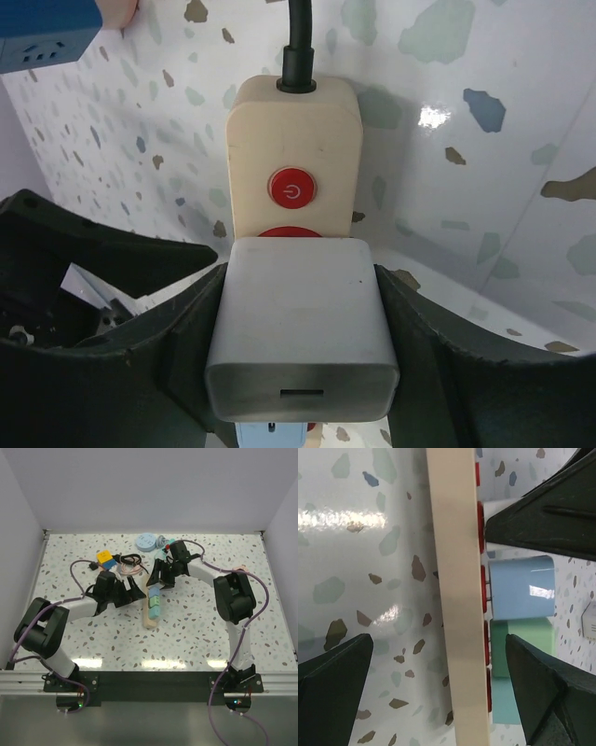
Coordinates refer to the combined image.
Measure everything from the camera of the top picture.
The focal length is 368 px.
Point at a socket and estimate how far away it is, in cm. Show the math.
Location: (296, 140)
Edges: (227, 158), (359, 158)
Span in the image = 359 - 227 = 132 px
True span: about 4.4 cm
Distance from the camera = focal length * true span / span in the image = 368 * 4.4 / 132 = 12.3 cm
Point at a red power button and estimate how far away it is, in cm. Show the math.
Location: (292, 191)
Edges: (268, 188), (316, 188)
Span in the image = 316 - 268 = 48 px
True span: about 1.6 cm
Distance from the camera = focal length * true span / span in the image = 368 * 1.6 / 48 = 12.3 cm
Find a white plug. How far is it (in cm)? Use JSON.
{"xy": [300, 299], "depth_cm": 11.8}
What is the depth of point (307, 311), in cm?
11.5
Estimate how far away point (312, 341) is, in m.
0.108
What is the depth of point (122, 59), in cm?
24.1
